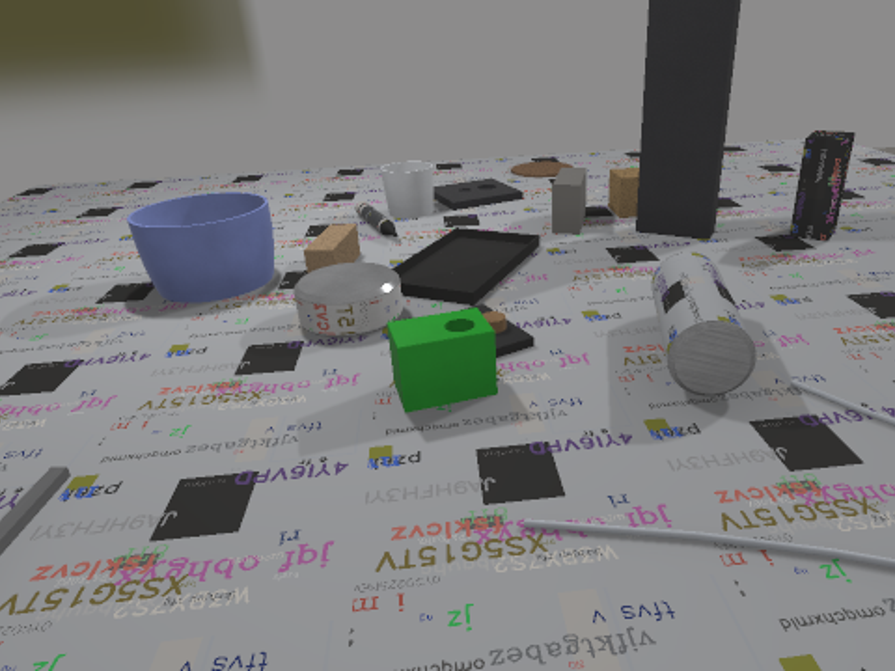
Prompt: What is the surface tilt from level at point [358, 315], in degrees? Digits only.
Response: 90

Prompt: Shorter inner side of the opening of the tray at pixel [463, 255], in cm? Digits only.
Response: 10

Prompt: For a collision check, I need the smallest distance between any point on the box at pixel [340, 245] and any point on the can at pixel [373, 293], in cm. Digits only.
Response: 4

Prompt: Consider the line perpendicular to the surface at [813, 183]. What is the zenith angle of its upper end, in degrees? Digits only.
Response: 90

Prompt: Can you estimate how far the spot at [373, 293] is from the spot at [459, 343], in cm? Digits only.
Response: 13

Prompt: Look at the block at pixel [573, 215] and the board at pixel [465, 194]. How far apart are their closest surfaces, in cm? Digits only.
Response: 9

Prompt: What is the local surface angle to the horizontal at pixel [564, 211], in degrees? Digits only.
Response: 90

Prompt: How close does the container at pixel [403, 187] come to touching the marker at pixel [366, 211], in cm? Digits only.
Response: 2

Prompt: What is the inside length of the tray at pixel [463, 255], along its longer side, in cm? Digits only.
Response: 16

